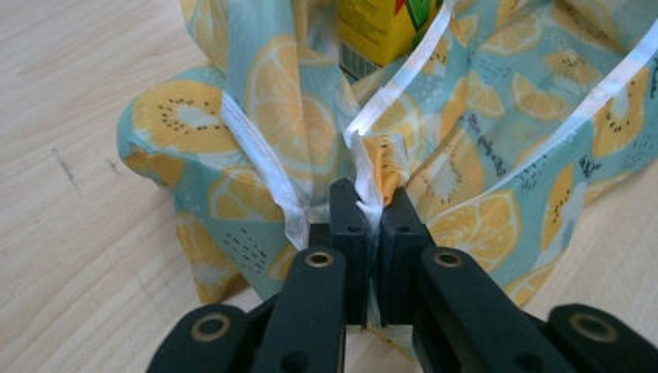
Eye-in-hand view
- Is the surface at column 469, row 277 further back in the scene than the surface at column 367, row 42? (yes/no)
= No
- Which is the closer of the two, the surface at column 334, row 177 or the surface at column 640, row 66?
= surface at column 334, row 177
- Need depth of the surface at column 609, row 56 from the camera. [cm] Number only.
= 17.9
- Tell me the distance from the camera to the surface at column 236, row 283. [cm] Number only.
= 14.7
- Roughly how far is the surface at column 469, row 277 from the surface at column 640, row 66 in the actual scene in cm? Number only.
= 14.9
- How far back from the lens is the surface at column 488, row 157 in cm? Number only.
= 16.2
